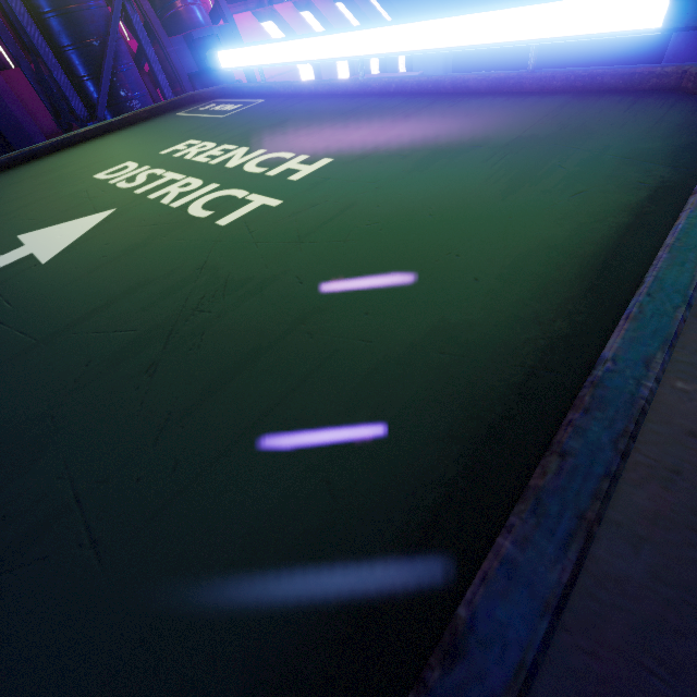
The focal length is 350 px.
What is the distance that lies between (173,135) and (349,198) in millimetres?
3827

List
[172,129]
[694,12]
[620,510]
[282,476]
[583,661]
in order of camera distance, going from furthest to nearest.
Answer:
[172,129] > [694,12] > [620,510] > [583,661] > [282,476]

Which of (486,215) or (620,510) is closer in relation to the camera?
(620,510)

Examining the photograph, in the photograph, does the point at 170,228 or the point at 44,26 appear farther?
the point at 44,26

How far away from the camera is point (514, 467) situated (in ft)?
3.14

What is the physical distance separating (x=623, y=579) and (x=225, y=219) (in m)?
2.82

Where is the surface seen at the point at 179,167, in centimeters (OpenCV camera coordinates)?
(-175, -187, 359)

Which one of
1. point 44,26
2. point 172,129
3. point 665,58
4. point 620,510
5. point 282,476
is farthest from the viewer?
point 665,58

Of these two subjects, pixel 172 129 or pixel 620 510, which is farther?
pixel 172 129

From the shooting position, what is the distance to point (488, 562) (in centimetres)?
70

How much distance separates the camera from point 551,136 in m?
2.50

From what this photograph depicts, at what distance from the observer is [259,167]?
3146 millimetres

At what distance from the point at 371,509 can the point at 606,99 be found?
372 cm

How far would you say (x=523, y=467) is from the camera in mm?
952

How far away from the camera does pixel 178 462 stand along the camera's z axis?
3.77 feet

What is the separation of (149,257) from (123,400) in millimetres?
1226

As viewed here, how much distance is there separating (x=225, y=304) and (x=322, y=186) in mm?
1356

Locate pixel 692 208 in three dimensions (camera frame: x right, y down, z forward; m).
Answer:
(1.37, -0.56, 1.39)

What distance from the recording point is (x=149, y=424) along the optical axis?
4.21 ft

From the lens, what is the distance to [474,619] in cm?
64

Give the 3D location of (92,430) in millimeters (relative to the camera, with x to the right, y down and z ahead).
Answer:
(-962, 309, 1308)

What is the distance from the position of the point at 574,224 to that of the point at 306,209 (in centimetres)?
156

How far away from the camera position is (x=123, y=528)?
1023 millimetres
